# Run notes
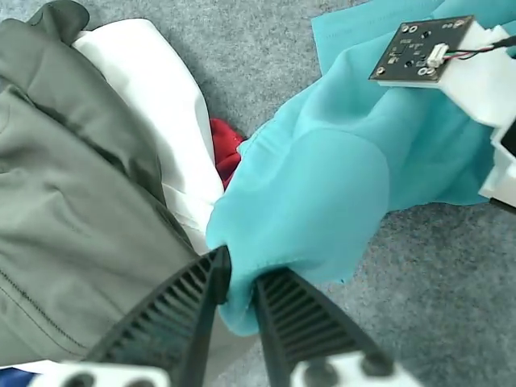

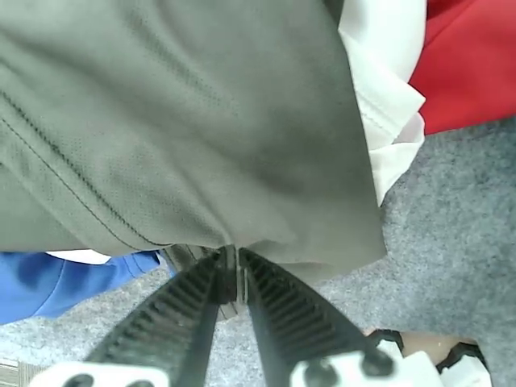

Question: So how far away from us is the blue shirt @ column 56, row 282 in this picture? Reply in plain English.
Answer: I'd estimate 185 millimeters.

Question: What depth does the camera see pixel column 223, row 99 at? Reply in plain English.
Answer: Roughly 124 millimeters.

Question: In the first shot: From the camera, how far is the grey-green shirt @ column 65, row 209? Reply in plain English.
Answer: Looks like 231 millimeters.

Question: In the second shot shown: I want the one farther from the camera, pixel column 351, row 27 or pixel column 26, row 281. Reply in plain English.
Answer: pixel column 26, row 281

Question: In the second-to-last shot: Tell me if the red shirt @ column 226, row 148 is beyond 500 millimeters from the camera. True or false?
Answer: false

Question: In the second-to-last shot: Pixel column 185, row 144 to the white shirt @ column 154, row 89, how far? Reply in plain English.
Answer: My estimate is 51 millimeters.

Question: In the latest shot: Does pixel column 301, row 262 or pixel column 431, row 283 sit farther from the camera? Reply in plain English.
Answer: That would be pixel column 431, row 283.

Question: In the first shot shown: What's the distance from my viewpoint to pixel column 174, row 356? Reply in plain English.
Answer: I'd estimate 81 millimeters.

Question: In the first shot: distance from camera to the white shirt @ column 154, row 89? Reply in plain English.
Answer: The camera is 261 millimeters from the white shirt @ column 154, row 89.

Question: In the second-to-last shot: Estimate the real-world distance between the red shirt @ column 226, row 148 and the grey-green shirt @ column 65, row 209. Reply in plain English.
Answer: I get 115 millimeters.

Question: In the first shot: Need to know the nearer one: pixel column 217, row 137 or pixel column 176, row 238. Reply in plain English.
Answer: That's pixel column 176, row 238.

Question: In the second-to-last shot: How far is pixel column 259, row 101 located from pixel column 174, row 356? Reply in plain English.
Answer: Best guess: 234 millimeters.

